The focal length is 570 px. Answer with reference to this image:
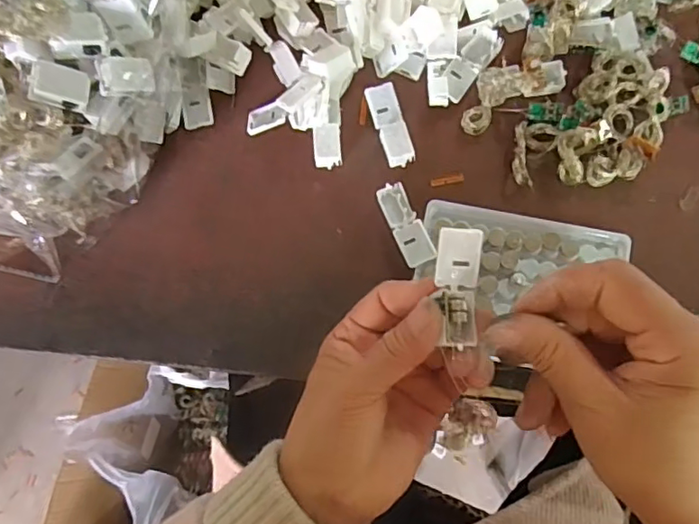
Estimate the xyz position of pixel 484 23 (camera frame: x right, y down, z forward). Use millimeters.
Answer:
(92, -160, 386)

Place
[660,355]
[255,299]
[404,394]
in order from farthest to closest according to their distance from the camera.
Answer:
[255,299]
[404,394]
[660,355]

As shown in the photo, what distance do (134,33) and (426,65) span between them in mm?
178

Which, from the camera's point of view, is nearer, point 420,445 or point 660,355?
point 660,355

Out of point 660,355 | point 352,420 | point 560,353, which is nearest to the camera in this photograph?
point 660,355

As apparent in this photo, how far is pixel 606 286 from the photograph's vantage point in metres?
0.215

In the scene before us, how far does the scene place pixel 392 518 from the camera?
54.6 centimetres

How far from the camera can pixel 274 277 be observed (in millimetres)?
369

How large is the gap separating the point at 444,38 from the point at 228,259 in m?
0.200

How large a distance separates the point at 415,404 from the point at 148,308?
0.602 ft

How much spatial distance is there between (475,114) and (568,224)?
0.094 metres

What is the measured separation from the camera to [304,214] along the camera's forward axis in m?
0.380

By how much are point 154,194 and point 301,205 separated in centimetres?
9.8

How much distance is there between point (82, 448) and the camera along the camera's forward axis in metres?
0.732

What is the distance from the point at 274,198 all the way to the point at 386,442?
7.03 inches

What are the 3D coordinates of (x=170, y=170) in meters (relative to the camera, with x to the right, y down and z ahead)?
(-0.119, -0.060, 0.393)

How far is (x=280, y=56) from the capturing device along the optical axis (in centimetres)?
37.8

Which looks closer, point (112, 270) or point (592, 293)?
point (592, 293)

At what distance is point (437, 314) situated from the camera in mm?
251

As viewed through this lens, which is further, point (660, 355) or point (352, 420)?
point (352, 420)

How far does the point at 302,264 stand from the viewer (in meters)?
0.372

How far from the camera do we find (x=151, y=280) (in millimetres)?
374

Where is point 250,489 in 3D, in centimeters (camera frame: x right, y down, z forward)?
(-4.9, 11.2, 28.2)
